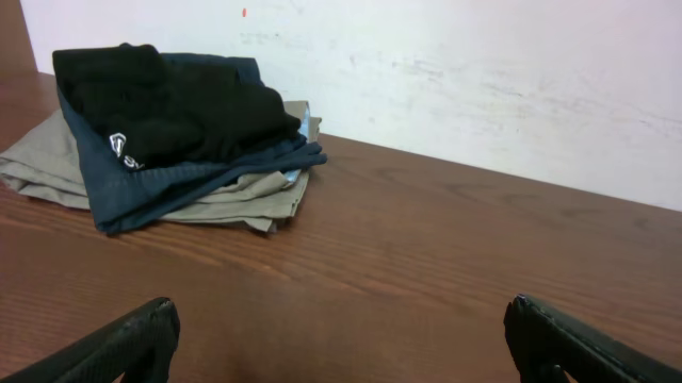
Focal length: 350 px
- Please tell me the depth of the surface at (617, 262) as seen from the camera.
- 45.4 centimetres.
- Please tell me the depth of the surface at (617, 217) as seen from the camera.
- 56.9 centimetres.
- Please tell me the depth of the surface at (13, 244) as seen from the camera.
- 28.8 centimetres.
